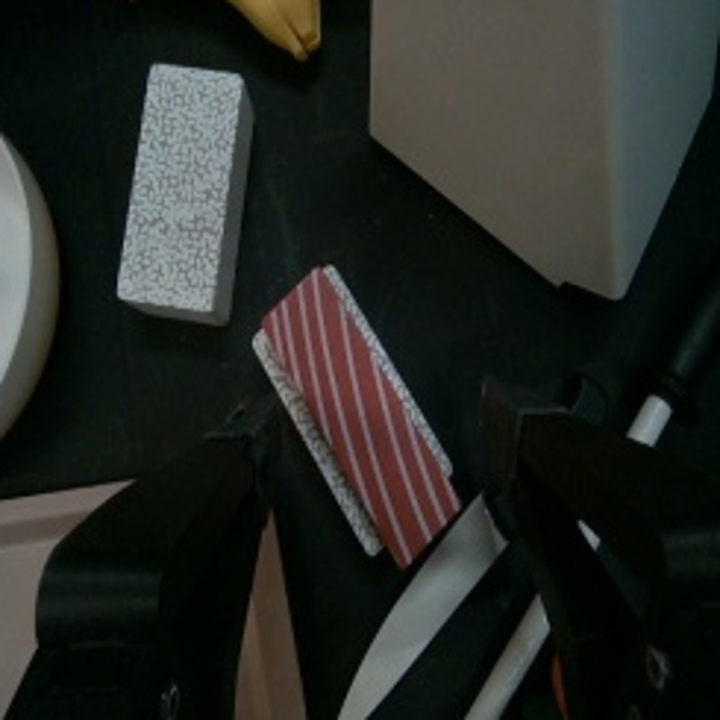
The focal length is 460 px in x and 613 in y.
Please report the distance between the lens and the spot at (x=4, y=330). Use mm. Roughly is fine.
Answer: 152 millimetres
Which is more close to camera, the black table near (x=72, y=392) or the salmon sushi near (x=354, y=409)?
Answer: the salmon sushi
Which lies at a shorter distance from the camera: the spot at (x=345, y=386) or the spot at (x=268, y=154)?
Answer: the spot at (x=345, y=386)
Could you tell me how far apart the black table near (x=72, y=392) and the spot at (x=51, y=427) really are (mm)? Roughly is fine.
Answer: 10 millimetres
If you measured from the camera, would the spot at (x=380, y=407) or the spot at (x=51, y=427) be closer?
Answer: the spot at (x=380, y=407)
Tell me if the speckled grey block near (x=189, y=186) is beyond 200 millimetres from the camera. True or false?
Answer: false
